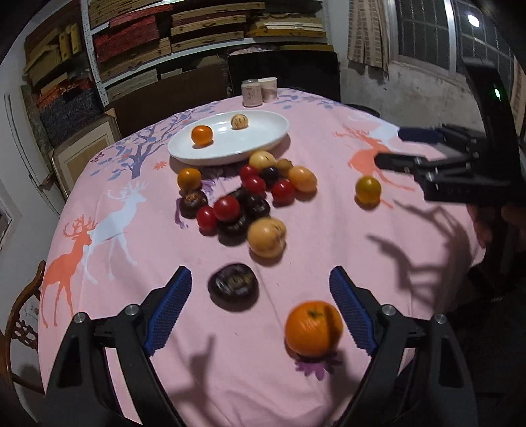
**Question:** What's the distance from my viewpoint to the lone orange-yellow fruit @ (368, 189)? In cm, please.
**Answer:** Around 23.4 cm.

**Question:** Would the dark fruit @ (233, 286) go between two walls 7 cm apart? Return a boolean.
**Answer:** True

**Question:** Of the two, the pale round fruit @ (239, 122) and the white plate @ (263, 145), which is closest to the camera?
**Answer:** The white plate, it seems.

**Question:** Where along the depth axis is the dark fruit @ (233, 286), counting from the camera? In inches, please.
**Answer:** Around 6.9 in.

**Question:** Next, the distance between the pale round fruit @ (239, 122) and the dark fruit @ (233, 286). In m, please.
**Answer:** My estimate is 0.389 m.

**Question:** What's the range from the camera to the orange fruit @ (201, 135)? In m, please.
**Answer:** Somewhere near 0.386 m.

